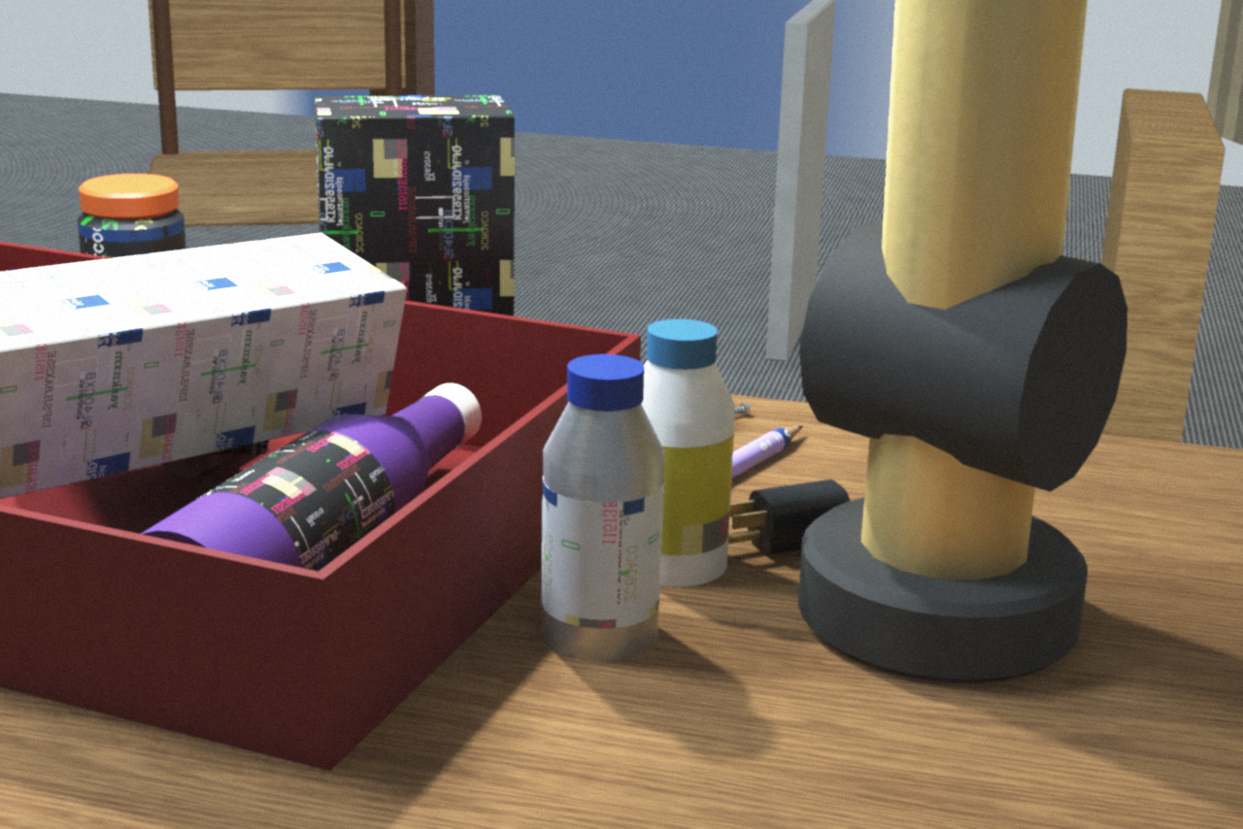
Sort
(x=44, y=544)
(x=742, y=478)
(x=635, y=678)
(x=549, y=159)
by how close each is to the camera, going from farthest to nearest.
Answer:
(x=549, y=159)
(x=742, y=478)
(x=635, y=678)
(x=44, y=544)

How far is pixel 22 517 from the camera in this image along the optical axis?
62.1cm

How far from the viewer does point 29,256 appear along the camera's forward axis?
962mm

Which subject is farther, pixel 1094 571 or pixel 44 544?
pixel 1094 571

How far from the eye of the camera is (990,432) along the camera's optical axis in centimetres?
63.9

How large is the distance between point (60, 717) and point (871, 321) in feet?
1.112

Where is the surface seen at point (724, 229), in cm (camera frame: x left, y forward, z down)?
(-26.5, 439.3, -47.4)

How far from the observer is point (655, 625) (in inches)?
27.48

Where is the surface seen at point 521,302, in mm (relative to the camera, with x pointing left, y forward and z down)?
(217, 3741, -245)

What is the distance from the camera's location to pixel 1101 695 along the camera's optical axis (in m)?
0.670

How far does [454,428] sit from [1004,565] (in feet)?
0.902

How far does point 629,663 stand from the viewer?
26.94 inches

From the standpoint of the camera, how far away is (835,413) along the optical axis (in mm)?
691

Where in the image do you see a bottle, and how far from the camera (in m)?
[690,447], 0.728 m

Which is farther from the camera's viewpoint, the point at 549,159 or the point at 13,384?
the point at 549,159

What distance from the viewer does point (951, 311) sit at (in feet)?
2.115

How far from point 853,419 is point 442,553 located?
172mm

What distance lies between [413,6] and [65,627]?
3.288 m
